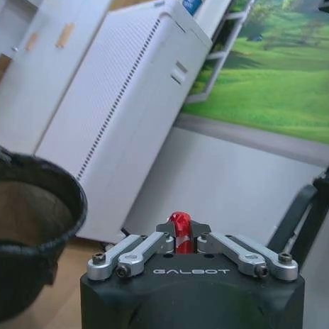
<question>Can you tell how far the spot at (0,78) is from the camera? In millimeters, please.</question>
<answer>Somewhere near 2553mm.</answer>
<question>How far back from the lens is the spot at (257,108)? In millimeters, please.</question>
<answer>Approximately 1203mm.</answer>
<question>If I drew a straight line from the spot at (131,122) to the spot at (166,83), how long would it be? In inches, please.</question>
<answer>approx 8.7in</answer>
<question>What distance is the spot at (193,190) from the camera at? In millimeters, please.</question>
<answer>That's 1286mm.</answer>
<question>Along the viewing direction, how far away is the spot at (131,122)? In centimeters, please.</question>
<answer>The spot at (131,122) sits about 108.6cm away.</answer>
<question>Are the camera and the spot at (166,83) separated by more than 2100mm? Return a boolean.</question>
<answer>false</answer>
